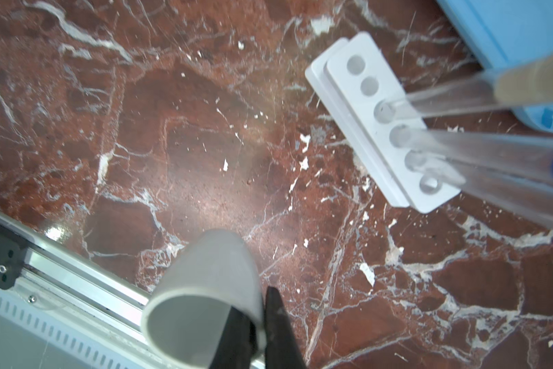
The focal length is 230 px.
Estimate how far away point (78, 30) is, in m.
0.24
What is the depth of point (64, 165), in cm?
26.8
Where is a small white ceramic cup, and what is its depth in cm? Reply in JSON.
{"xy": [211, 281], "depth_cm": 7.5}
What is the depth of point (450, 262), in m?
0.24
